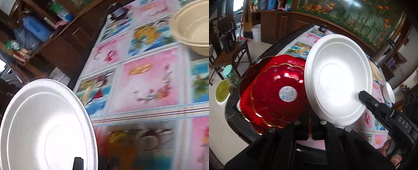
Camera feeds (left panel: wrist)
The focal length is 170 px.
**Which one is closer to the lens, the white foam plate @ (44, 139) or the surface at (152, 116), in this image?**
The white foam plate @ (44, 139).

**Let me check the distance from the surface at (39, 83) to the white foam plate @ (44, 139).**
6.7cm.

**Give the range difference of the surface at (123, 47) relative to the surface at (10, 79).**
-344.4cm.

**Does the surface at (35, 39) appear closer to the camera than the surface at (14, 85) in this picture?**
Yes.

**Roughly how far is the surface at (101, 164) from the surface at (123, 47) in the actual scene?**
36.0cm.

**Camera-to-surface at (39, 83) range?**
15.4cm.

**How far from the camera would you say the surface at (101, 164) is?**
10.2cm.

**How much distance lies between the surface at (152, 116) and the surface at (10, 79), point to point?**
440.6cm.

